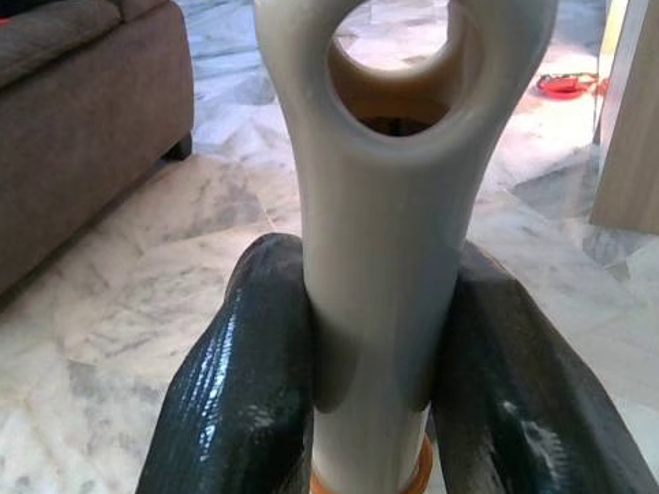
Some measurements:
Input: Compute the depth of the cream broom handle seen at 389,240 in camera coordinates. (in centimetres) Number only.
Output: 6.5
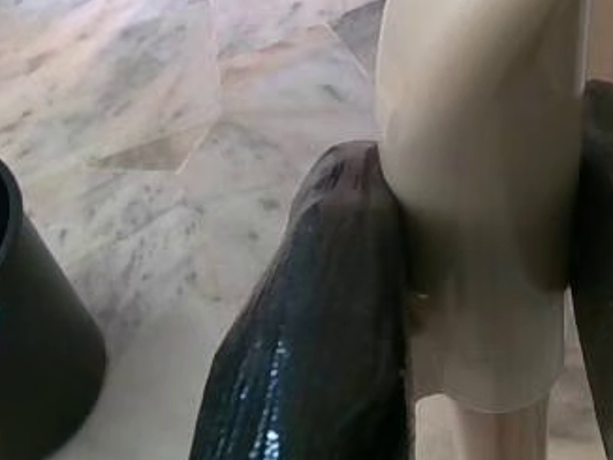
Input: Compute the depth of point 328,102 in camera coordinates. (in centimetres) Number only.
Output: 116.9
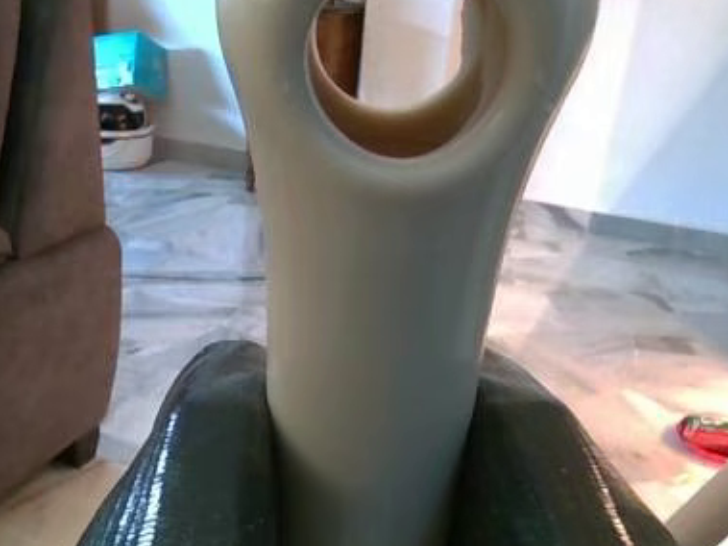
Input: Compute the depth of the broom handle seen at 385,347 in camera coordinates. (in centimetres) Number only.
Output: 6.7
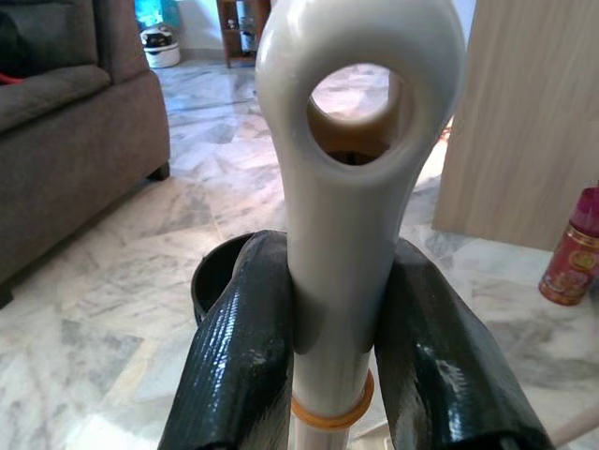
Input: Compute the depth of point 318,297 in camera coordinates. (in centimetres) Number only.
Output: 7.3
